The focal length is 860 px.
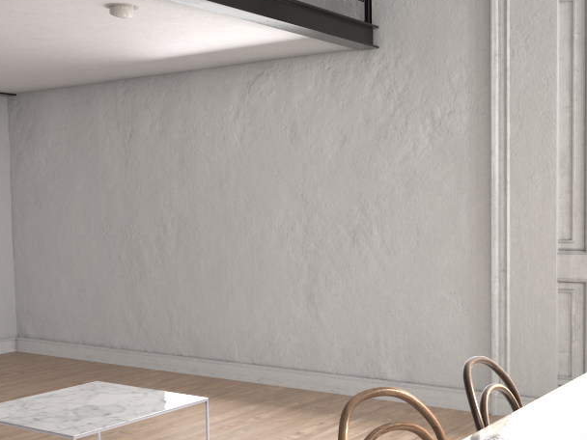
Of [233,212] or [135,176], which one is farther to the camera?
[135,176]

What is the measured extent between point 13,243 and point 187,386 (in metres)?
2.86

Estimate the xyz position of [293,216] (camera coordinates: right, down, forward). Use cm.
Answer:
(1, -2, 641)

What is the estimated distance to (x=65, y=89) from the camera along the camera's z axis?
7929 millimetres

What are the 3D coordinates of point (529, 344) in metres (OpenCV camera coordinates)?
(1.50, 0.79, 5.32)

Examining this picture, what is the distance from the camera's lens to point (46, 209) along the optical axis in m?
8.14

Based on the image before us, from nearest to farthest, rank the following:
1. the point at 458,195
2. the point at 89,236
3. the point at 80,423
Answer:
the point at 80,423 → the point at 458,195 → the point at 89,236

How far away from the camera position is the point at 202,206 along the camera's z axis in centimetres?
697

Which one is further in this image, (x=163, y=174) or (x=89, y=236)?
(x=89, y=236)

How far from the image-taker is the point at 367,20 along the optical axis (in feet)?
19.2

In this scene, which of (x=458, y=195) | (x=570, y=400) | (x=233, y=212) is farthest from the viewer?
(x=233, y=212)

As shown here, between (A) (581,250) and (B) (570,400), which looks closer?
(B) (570,400)

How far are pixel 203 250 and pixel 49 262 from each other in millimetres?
1940

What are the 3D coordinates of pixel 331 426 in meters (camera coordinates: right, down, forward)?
(0.24, 1.29, 5.25)

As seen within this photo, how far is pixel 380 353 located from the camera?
5.98 m

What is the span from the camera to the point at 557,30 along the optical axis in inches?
204

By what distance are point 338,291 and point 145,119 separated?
93.2 inches

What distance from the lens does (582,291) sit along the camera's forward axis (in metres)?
5.14

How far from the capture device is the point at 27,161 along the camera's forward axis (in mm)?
8286

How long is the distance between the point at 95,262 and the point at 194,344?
1.35 m

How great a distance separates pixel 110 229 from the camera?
25.0 feet

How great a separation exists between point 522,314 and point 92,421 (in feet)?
9.07

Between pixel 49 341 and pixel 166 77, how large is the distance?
9.18ft
